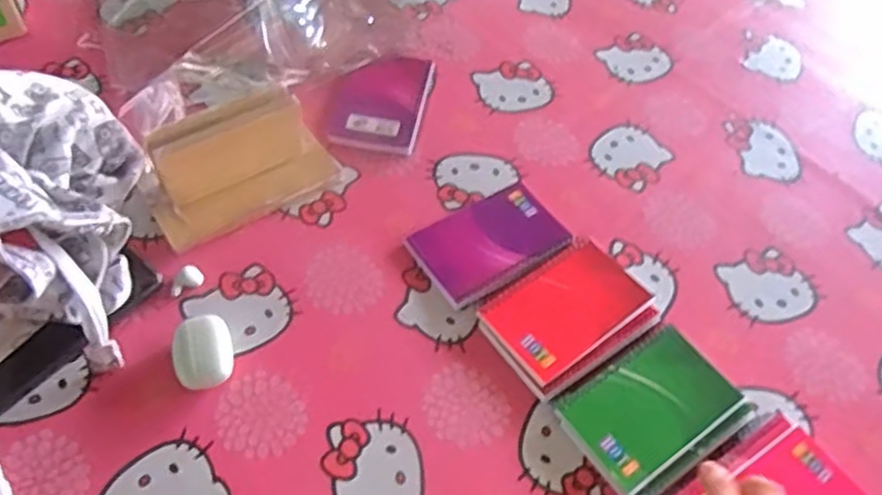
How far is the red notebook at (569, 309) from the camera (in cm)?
59.2
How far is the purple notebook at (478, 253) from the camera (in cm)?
63.0
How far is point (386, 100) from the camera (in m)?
0.713
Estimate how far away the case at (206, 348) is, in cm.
54.3
